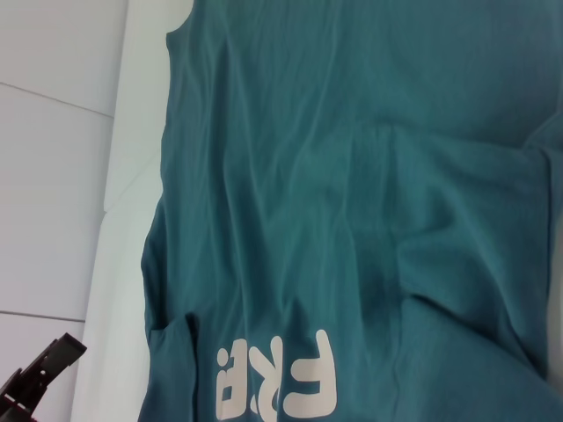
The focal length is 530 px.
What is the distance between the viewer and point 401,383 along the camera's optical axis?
242mm

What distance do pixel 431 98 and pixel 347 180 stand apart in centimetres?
7.1

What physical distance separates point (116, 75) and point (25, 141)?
0.757 feet

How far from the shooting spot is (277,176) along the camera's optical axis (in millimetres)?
400

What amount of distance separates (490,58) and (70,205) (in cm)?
82.7

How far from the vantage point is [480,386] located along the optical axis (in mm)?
210

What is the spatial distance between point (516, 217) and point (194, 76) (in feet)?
1.571

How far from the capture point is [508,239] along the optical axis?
0.216 m

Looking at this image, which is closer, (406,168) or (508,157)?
(508,157)

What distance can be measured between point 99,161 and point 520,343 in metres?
0.901

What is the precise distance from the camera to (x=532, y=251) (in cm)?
20.7

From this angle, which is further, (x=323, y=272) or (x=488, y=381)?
(x=323, y=272)

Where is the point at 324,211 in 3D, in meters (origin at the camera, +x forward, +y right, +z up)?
(0.336, 0.024, 0.001)

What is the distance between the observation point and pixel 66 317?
2.857 ft

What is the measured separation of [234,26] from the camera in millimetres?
550

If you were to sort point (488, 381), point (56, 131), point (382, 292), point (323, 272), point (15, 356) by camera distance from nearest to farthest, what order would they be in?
point (488, 381) → point (382, 292) → point (323, 272) → point (15, 356) → point (56, 131)

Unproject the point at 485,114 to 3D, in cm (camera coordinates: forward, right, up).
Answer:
(24.4, 9.0, 4.5)

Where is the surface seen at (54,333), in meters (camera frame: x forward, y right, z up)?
(0.856, -0.368, -0.191)

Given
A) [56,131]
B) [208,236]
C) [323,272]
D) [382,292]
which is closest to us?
[382,292]

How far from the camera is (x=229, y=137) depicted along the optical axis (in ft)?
1.627

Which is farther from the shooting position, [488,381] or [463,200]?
[463,200]

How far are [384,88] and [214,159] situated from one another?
0.745 ft

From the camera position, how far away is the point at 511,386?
202mm
